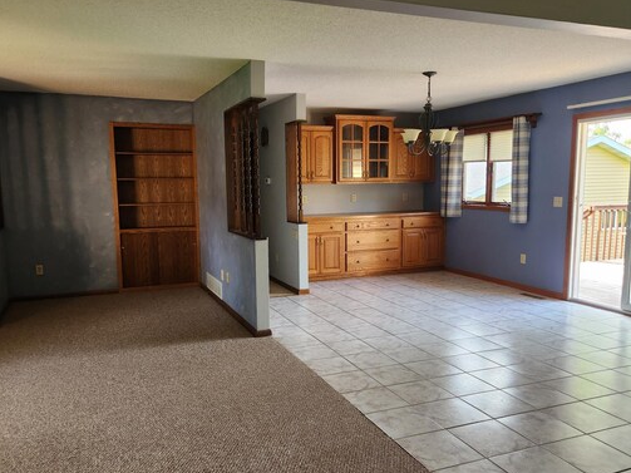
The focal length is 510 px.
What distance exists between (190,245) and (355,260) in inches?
93.5

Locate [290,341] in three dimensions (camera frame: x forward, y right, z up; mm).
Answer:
(4465, -222, -930)

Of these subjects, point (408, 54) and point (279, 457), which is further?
point (408, 54)

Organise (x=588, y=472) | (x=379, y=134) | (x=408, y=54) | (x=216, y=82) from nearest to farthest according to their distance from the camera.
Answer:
1. (x=588, y=472)
2. (x=408, y=54)
3. (x=216, y=82)
4. (x=379, y=134)

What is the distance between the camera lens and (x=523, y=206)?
251 inches

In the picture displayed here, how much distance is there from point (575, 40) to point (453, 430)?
2.96 metres

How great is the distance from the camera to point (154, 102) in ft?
21.1

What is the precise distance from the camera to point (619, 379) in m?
3.63

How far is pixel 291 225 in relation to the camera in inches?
258

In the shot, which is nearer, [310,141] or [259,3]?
[259,3]

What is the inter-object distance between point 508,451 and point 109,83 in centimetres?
491

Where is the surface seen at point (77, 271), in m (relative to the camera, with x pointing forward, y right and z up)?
(6.19, -2.94, -0.43)

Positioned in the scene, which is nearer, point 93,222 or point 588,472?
point 588,472

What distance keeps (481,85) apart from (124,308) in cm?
470

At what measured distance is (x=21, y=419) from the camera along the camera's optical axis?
9.64ft

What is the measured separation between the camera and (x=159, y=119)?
648 centimetres

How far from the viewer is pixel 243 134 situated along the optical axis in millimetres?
4743

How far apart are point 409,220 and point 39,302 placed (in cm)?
511

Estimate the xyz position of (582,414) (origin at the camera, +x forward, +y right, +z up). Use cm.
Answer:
(308, 160, -107)

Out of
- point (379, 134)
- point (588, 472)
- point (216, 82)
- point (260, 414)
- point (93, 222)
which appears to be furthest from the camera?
point (379, 134)

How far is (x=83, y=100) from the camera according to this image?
6.06 m

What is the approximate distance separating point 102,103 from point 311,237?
314cm

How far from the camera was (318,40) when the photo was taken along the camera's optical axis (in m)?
3.74
